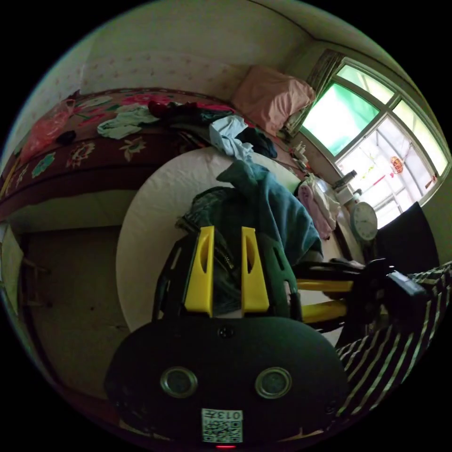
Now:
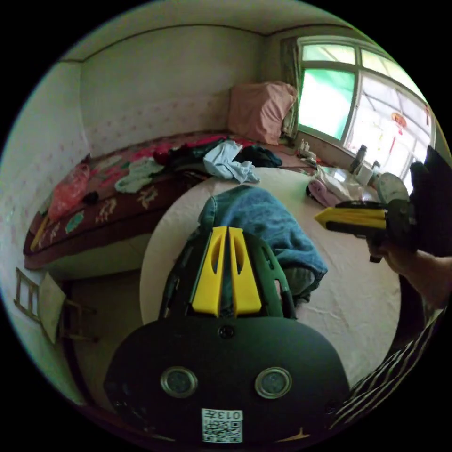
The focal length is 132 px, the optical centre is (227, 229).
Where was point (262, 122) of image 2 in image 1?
[270, 109]
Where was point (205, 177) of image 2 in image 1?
[203, 144]
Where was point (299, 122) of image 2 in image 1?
[303, 124]
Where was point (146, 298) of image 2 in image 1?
[124, 273]
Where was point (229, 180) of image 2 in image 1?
[228, 156]
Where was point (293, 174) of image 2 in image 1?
[285, 171]
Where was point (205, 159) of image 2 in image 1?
[213, 127]
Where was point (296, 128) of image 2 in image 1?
[298, 129]
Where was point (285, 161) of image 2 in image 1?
[279, 155]
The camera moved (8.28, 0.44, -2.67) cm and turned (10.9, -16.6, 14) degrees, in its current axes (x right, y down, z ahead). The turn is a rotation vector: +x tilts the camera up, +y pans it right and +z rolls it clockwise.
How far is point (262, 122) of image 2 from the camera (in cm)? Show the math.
In image 1: (270, 109)
Lens distortion: too large to triangulate
Depth by eye ~ 124.9 cm
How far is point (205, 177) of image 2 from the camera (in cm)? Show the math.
In image 1: (203, 144)
Lens distortion: too large to triangulate
Depth by eye ~ 62.4 cm
